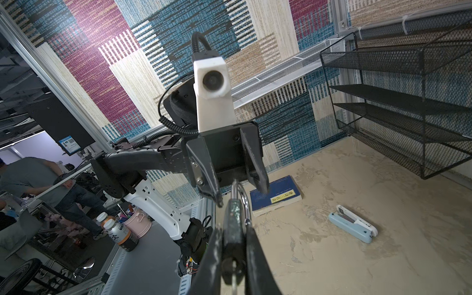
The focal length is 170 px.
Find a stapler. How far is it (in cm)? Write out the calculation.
Location: (346, 220)
Edges: (348, 232), (358, 216)
Apparent size = √((358 − 348)² + (232 − 216)²) = 19 px
Actual size ≈ 4.9 cm
Depth = focal length × actual size / apparent size = 170 × 4.9 / 19 = 43.8 cm
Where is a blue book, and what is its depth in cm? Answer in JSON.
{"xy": [284, 195], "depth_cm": 62.6}
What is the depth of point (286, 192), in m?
0.630
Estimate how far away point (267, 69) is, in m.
0.664
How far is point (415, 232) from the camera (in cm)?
38.9
